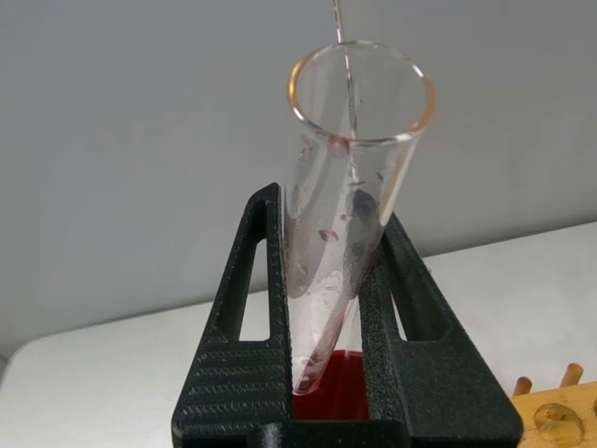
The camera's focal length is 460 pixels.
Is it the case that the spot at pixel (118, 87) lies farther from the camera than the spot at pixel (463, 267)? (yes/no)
no
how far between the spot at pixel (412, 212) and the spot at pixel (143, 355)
28.4 cm
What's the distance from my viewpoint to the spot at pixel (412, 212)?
42.3 cm
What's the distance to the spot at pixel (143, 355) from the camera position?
42.8 cm
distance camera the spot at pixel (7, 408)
41.5 cm
